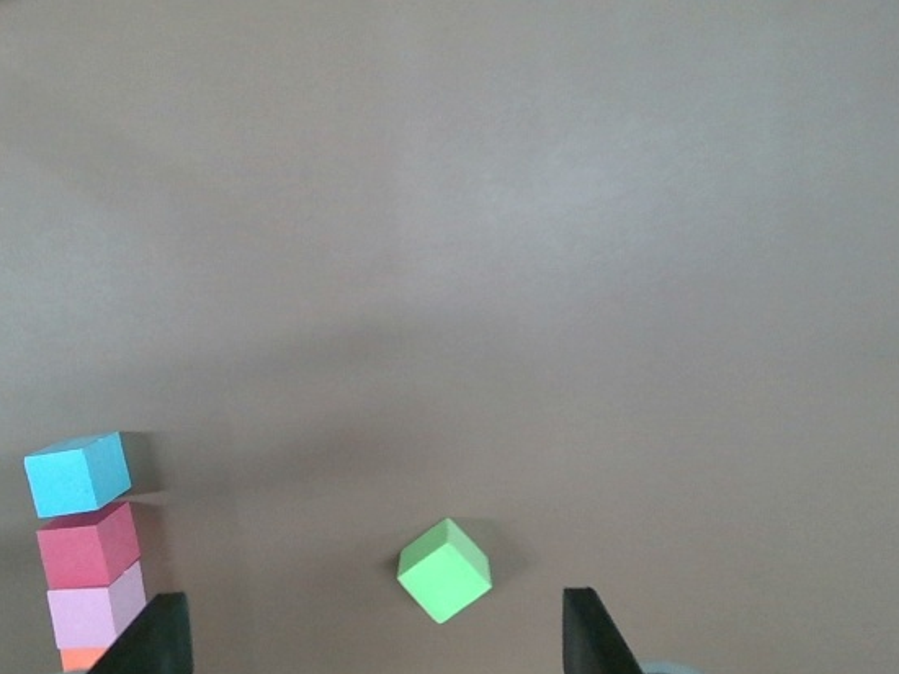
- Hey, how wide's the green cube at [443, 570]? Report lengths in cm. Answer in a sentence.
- The true width of the green cube at [443, 570] is 7.7 centimeters.
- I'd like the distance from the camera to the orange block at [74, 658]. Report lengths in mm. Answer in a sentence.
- The orange block at [74, 658] lies at roughly 597 millimeters from the camera.
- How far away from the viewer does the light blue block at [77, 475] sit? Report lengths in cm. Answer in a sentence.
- The light blue block at [77, 475] appears at a camera distance of 56.7 centimeters.
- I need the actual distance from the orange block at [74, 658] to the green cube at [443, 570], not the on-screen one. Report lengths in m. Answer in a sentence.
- The direct distance between the orange block at [74, 658] and the green cube at [443, 570] works out to 0.365 meters.
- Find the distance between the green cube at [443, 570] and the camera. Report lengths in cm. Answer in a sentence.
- From the lens, the green cube at [443, 570] is about 56.2 centimeters away.
